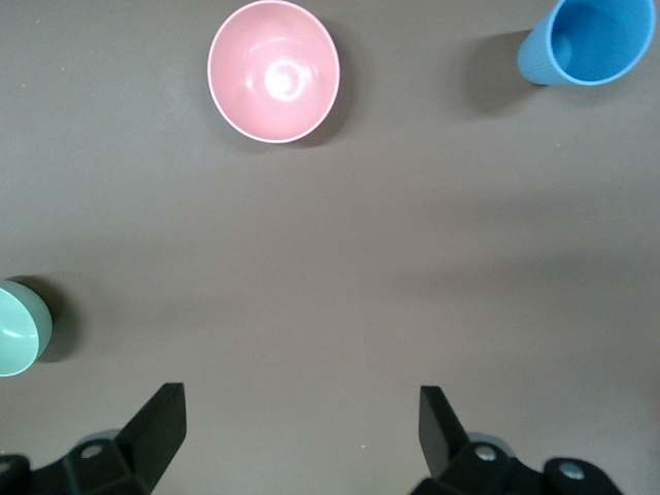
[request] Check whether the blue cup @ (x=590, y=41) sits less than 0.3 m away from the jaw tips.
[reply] nope
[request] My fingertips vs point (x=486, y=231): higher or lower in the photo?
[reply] lower
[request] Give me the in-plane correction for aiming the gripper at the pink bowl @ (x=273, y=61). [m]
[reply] left by 0.051 m; up by 0.233 m
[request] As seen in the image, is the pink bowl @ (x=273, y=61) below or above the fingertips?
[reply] above
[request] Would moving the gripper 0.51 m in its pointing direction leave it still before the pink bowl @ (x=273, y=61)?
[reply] nope
